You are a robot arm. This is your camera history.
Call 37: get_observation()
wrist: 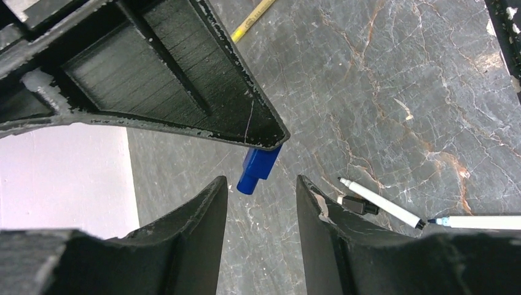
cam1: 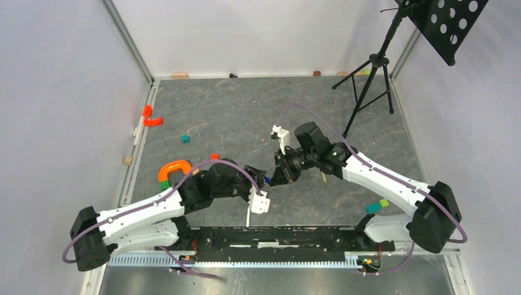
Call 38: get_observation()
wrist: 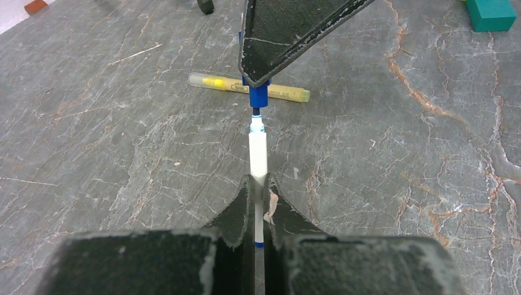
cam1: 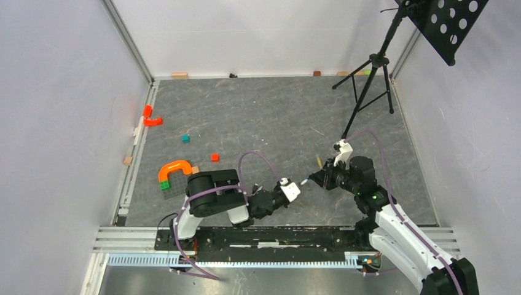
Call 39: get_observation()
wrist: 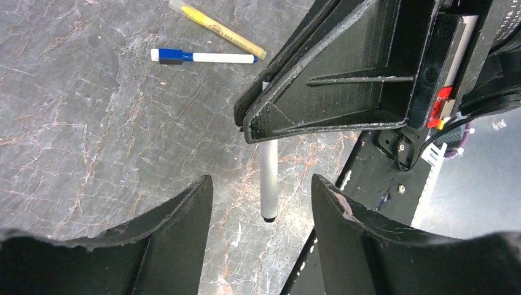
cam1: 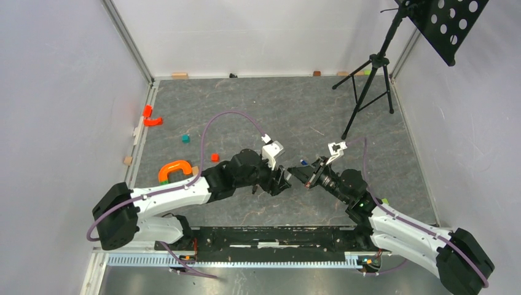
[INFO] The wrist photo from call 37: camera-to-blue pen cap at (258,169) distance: 12.7 centimetres
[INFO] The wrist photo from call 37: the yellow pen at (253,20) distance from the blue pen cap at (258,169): 28.4 centimetres
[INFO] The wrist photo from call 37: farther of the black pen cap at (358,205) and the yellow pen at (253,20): The yellow pen
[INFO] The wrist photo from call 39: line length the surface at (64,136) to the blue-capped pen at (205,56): 15.5 centimetres
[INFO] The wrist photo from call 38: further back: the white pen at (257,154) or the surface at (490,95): The surface at (490,95)
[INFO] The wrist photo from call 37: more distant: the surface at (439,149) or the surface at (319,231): The surface at (439,149)
